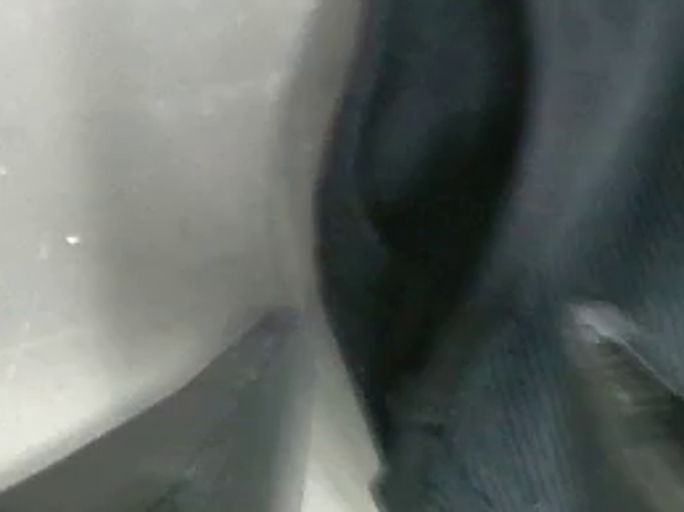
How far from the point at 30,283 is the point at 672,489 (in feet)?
0.305

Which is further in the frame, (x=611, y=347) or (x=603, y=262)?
(x=603, y=262)

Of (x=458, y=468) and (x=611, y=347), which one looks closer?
(x=611, y=347)

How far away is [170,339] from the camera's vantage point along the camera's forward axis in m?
0.151

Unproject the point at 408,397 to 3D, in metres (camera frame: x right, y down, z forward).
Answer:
(0.010, 0.021, 0.157)

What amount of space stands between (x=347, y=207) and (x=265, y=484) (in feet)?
0.163

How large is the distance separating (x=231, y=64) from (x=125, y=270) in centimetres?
3.2

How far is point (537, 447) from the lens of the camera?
6.46 inches

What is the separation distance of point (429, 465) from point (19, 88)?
0.269ft

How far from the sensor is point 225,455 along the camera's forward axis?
0.305 ft

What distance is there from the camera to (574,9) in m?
0.143

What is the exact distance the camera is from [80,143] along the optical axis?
0.456 feet

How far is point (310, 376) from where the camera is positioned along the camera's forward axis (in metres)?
0.160

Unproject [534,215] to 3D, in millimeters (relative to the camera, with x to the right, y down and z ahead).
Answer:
(28, -6, 148)

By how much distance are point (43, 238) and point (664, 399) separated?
0.084 m

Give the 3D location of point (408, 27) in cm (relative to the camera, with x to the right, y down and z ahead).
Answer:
(0.9, -3.2, 14.2)

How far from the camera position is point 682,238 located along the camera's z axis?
156mm

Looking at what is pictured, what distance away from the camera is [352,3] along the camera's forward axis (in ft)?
0.474

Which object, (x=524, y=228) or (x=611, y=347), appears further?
(x=524, y=228)

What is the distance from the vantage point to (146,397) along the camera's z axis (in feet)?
0.501

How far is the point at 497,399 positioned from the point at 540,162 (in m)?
0.038
